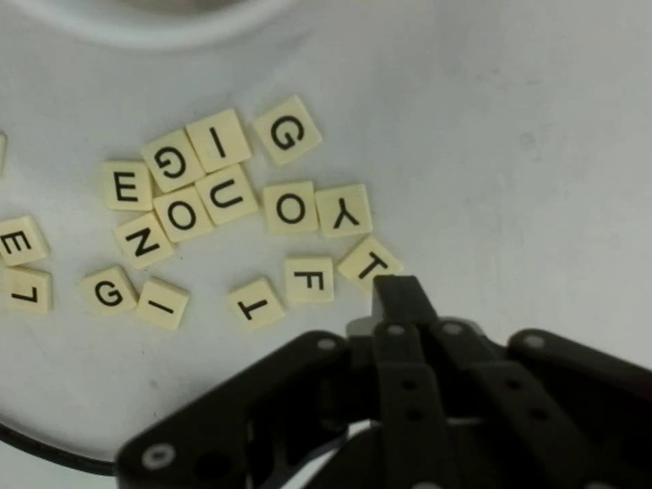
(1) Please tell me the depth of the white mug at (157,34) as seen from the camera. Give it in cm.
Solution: It's 17.0 centimetres away.
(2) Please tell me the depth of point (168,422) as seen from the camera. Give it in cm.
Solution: It's 9.3 centimetres away.
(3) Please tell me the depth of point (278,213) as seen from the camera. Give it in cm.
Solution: It's 18.8 centimetres away.
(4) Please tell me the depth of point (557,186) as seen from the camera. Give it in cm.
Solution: It's 17.7 centimetres away.
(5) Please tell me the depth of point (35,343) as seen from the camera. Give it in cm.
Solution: It's 22.2 centimetres away.
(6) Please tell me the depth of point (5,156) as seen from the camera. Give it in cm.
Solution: It's 19.1 centimetres away.
